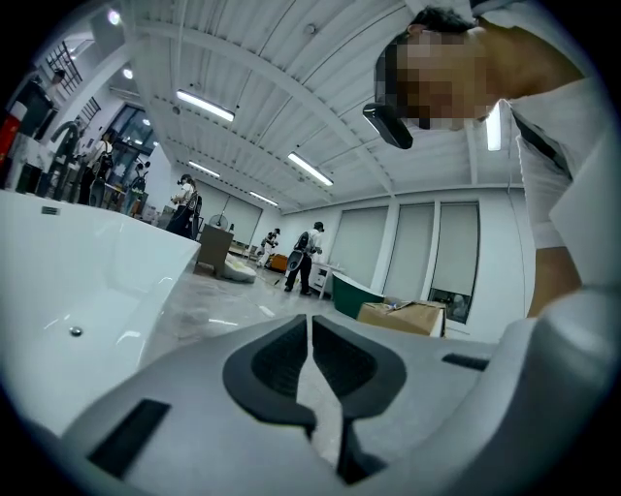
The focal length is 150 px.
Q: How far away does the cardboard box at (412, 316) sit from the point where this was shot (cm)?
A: 109
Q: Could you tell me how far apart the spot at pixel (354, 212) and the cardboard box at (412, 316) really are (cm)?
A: 355
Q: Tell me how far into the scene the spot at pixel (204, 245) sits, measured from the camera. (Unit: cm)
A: 191
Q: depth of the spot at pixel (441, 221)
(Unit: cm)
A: 233
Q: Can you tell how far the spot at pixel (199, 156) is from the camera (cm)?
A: 363
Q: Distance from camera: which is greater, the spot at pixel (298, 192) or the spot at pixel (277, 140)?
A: spot at pixel (298, 192)
